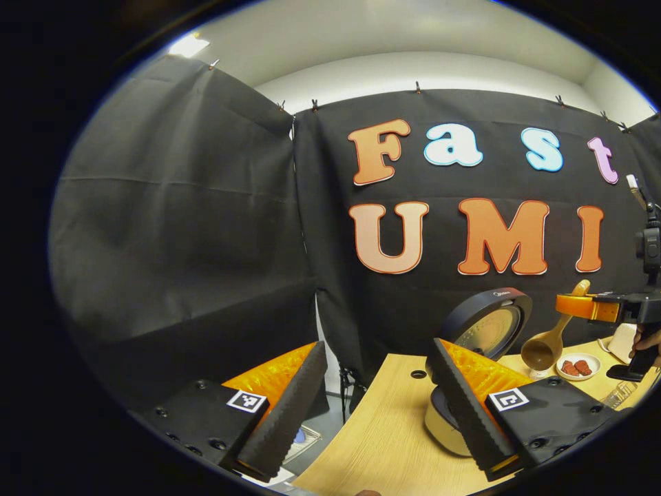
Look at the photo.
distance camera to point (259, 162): 79.0 cm
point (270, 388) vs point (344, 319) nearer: point (270, 388)
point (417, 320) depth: 77.5 cm
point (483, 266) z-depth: 62.8 cm
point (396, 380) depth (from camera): 60.2 cm
